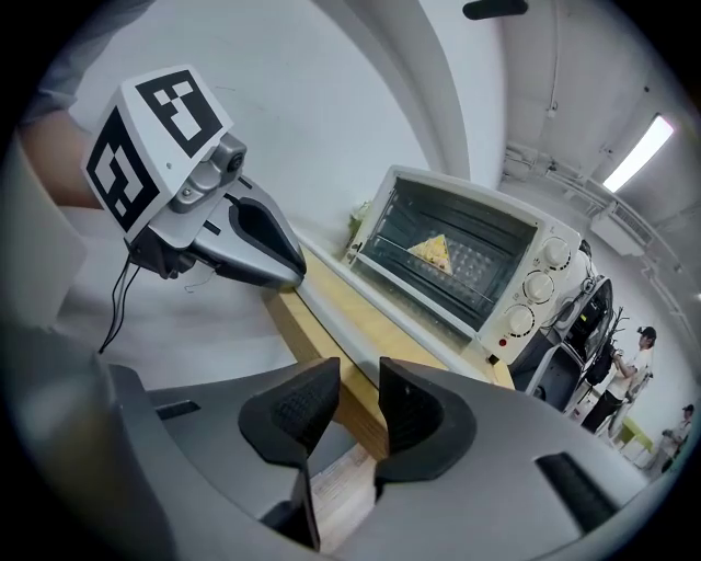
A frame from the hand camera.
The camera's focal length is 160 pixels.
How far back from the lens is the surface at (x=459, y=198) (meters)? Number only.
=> 0.287
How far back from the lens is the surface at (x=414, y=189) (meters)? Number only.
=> 0.364
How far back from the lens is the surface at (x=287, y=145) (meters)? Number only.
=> 0.324
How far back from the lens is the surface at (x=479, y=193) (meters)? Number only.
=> 0.241
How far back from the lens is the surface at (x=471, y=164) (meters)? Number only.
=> 0.750
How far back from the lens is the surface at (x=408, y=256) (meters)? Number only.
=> 0.376
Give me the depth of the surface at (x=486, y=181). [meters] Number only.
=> 1.286
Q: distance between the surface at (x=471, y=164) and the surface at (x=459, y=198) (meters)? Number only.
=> 0.845
